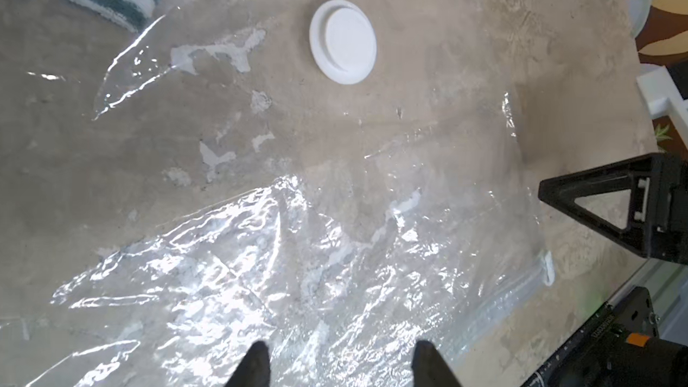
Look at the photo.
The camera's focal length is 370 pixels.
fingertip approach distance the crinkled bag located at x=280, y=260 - 11.5 cm.
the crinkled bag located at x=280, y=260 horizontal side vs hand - Left.
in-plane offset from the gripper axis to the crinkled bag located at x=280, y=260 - 4.2 cm to the left / 7.0 cm down.
